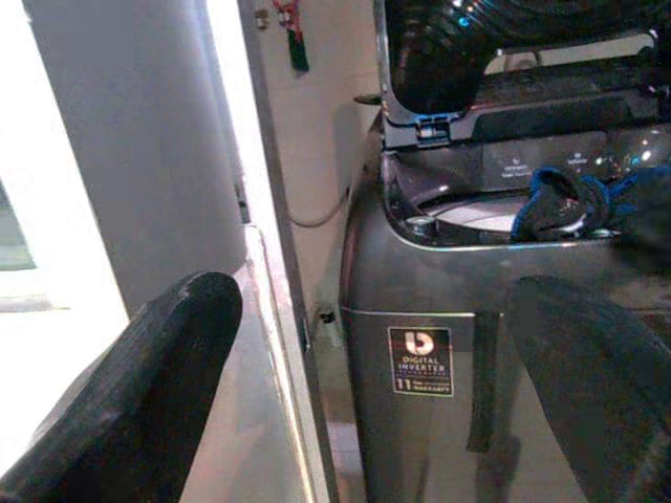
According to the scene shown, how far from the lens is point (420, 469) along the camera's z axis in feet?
1.210

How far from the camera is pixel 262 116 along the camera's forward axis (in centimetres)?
28.1

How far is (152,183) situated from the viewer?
19.1cm

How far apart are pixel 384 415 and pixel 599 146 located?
0.510 m

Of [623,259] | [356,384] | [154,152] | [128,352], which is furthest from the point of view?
[356,384]

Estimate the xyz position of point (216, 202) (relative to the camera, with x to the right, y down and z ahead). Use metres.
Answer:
(-0.076, -0.032, 0.249)

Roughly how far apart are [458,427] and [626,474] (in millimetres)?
308

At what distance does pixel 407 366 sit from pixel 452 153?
0.394 metres

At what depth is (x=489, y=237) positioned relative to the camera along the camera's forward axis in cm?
31.9

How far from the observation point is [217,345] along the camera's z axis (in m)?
0.089

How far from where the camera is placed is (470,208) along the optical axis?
0.657m

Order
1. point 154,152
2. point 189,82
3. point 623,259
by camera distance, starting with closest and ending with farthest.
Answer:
point 154,152
point 189,82
point 623,259

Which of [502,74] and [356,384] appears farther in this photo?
[502,74]

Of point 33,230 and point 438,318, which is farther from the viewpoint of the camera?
point 438,318

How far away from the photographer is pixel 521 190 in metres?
0.644

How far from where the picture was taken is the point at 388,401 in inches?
14.06

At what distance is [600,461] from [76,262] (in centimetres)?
17.5

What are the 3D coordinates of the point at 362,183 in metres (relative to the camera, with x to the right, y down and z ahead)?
(0.018, -0.066, 0.386)

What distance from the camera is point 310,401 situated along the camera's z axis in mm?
344

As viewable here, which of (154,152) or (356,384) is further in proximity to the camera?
(356,384)

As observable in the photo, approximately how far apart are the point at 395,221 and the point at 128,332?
293 mm

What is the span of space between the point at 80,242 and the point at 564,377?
0.165 metres

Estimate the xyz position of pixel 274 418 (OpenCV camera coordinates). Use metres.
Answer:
(-0.051, 0.120, 0.308)
